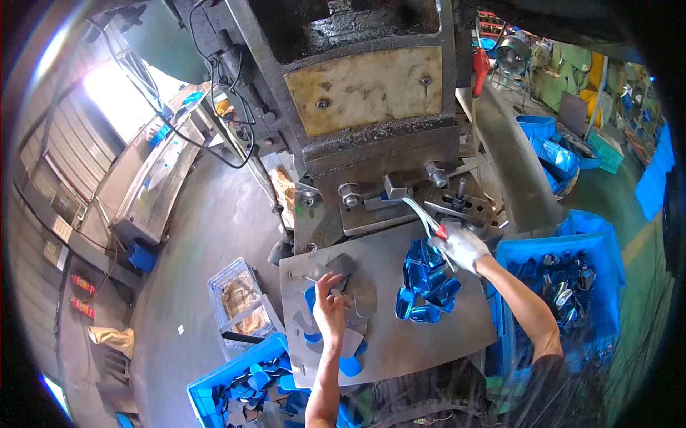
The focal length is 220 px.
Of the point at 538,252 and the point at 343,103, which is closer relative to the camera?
the point at 343,103

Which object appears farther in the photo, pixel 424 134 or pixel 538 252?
pixel 538 252

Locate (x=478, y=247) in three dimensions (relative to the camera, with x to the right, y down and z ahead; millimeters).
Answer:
(221, 42, 321)

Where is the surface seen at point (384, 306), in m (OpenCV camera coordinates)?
(0.084, 0.185, 0.451)

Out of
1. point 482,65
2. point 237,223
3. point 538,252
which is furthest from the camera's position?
point 237,223

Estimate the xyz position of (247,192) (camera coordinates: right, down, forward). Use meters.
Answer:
(-1.046, -0.315, 2.175)

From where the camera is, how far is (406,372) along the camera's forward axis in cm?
36.1

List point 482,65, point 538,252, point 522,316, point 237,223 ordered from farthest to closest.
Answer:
point 237,223 → point 538,252 → point 482,65 → point 522,316

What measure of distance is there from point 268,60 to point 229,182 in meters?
2.579

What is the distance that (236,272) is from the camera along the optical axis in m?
1.527

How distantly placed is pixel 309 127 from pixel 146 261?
3.012 m

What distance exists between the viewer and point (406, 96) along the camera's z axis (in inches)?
10.00

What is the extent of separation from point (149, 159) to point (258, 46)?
135.68 inches

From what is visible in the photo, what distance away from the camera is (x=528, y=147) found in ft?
3.621

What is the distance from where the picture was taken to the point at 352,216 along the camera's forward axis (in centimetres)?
56.6

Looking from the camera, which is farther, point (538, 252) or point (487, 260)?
point (538, 252)

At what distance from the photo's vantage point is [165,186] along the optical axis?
2.147 metres

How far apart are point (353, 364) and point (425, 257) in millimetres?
279

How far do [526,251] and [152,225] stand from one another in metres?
3.134

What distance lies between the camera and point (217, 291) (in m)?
1.449

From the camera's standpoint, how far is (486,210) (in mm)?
459

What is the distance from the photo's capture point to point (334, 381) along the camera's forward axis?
0.329 meters

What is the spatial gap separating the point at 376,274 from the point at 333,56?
0.441 metres
